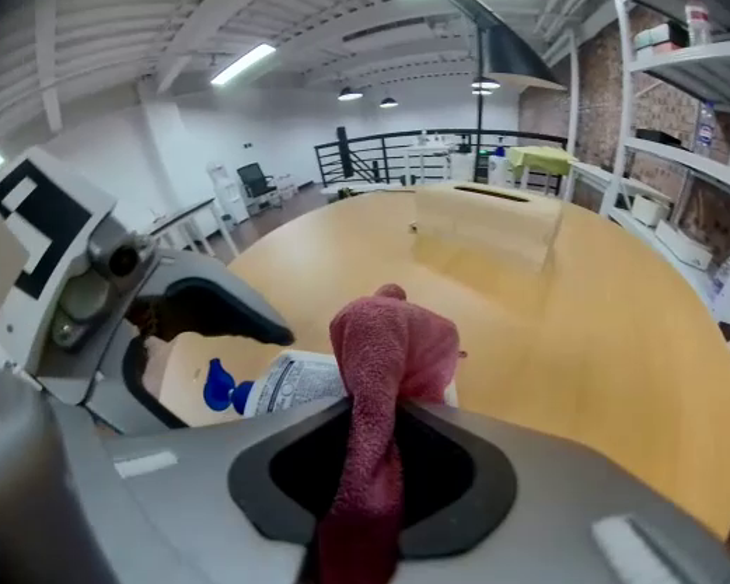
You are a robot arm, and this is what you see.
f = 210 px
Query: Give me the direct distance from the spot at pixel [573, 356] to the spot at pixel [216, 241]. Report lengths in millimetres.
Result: The distance is about 4110 millimetres.
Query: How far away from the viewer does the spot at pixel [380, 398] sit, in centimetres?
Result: That's 9.3 centimetres.
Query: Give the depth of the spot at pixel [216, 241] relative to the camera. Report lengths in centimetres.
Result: Depth: 312.9 centimetres.
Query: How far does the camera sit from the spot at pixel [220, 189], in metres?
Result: Roughly 3.122 metres from the viewpoint.
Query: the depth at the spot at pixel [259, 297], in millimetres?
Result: The spot at pixel [259, 297] sits about 154 millimetres away.
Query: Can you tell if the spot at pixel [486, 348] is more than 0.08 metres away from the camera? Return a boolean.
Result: true
